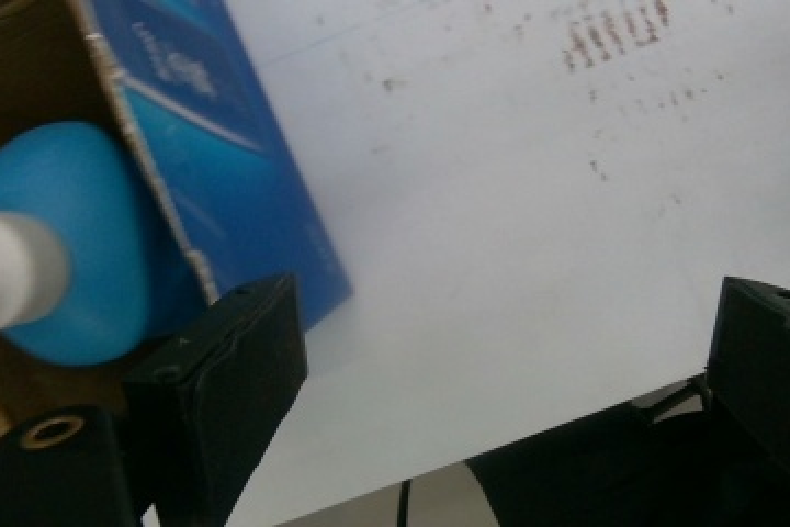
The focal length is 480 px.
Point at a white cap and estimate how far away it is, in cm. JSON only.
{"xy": [18, 268], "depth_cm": 12.7}
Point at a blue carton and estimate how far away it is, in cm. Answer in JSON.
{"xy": [227, 165], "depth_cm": 20.8}
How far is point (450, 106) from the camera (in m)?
0.310
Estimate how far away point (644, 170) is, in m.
0.316
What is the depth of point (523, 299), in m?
0.327
